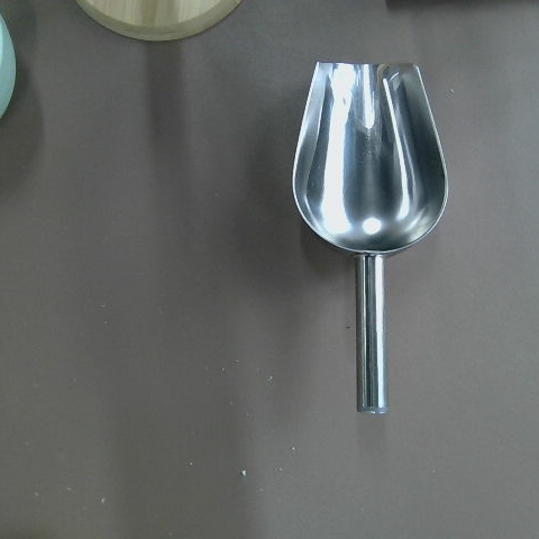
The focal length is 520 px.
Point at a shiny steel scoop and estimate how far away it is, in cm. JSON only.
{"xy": [371, 173], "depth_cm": 34.4}
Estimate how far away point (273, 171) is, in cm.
36.9
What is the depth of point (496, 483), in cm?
35.0
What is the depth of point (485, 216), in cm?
36.4
